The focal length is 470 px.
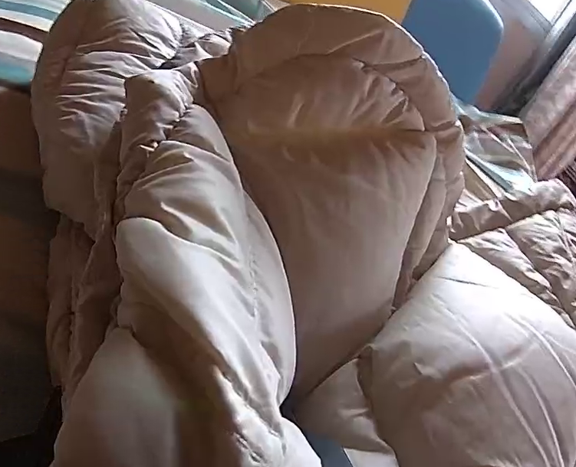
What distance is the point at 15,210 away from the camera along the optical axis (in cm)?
15.5

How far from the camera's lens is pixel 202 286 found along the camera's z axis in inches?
3.18

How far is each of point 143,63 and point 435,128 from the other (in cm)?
10.7

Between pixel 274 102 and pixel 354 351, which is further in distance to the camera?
pixel 354 351

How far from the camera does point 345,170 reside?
12.9 cm

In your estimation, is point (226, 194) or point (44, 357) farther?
point (44, 357)

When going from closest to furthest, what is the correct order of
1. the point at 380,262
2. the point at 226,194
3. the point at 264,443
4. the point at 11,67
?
the point at 264,443 → the point at 226,194 → the point at 380,262 → the point at 11,67

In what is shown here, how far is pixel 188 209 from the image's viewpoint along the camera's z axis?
0.304 ft

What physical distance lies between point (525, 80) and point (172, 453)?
1865 millimetres

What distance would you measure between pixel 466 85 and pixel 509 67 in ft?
1.53

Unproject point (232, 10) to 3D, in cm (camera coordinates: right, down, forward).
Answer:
(-8.0, -41.0, 80.2)

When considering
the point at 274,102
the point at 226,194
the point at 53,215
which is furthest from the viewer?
the point at 53,215

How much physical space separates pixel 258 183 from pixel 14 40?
0.23 m

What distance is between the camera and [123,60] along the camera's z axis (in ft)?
0.53

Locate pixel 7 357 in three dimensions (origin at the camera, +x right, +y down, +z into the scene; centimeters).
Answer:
(-7.9, 3.5, 11.5)

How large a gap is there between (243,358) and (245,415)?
10mm

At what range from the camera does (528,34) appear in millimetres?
1496

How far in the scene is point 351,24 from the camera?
0.12 meters

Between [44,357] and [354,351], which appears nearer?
[44,357]

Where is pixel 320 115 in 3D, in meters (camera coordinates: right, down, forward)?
(0.010, -0.032, 0.125)

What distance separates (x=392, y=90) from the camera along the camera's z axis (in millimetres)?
131

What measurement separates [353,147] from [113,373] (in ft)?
0.29

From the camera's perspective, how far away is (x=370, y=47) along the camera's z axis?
0.413 feet
